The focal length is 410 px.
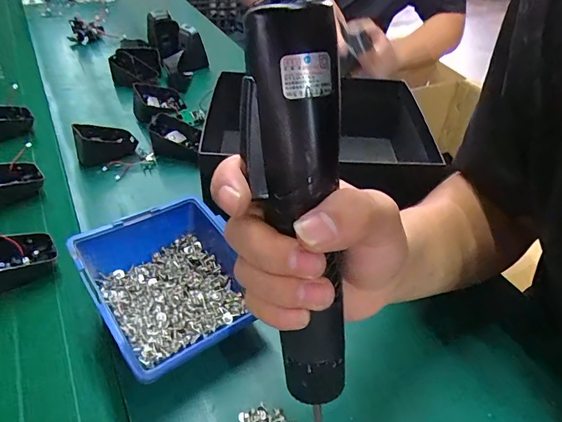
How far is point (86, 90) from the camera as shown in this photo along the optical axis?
63.2 cm

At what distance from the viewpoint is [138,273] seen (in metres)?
0.35

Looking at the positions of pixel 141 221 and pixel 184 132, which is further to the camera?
pixel 184 132

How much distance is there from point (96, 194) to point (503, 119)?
40.2 cm

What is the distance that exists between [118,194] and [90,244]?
0.15 metres

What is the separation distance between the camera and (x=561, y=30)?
0.717 ft

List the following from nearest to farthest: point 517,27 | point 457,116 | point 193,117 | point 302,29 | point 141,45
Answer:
1. point 302,29
2. point 517,27
3. point 193,117
4. point 141,45
5. point 457,116

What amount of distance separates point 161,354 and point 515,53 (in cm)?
29.4

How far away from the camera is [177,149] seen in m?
0.50

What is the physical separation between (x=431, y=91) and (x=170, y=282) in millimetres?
941

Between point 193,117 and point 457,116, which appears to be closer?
point 193,117

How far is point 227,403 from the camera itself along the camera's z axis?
297mm

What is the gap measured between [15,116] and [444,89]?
0.96m

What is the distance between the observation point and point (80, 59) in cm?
70.5

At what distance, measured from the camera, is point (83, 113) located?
1.908 ft

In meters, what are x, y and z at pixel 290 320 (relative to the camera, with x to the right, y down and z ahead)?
(0.005, 0.051, 0.191)

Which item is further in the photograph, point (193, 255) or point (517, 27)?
point (193, 255)

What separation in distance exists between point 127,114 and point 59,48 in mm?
284

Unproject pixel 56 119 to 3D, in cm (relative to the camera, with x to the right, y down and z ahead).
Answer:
(-29.4, -12.0, 54.4)

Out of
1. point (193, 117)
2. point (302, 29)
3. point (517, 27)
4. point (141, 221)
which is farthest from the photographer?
point (193, 117)

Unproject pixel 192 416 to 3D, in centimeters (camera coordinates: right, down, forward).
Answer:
(-6.1, 14.3, 28.9)

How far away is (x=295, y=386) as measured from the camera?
9.04 inches

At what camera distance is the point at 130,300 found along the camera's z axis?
1.075ft
